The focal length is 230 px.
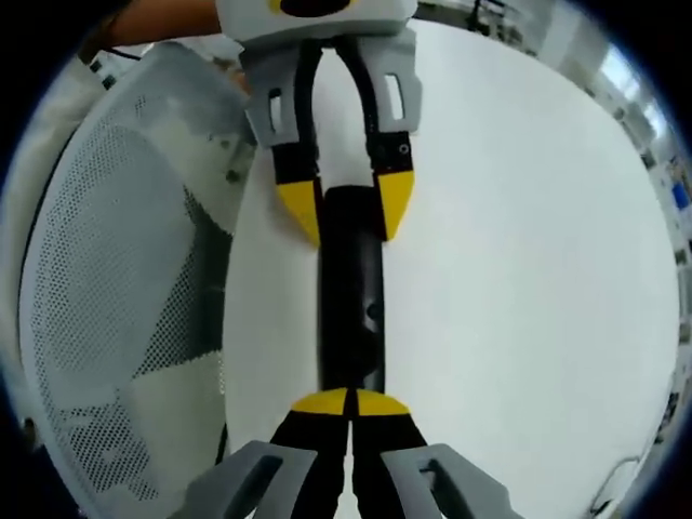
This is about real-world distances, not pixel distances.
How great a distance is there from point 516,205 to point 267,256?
211 mm

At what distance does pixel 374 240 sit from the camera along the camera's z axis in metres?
0.146

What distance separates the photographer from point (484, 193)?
0.158m

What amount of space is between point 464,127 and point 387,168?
14.6cm

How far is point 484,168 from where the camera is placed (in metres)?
0.162

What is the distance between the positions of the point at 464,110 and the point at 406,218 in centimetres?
16.7

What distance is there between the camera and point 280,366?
14.3cm

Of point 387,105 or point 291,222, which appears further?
point 291,222

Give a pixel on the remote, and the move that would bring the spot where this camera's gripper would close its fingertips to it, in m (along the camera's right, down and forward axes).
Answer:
[351, 303], offset (-0.009, -0.039, 0.008)

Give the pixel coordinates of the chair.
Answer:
[118,291]

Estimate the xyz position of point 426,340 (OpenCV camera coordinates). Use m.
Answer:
(0.052, 0.042, 0.140)

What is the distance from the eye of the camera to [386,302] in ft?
0.483

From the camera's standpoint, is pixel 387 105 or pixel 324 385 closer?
pixel 387 105

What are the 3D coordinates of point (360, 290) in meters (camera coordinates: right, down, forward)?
(0.008, 0.008, 0.137)

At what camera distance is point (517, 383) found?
12.7 cm

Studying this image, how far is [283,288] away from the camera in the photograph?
0.152 meters

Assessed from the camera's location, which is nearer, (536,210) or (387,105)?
(387,105)

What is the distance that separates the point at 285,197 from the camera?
0.125m

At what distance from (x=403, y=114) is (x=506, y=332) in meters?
0.161
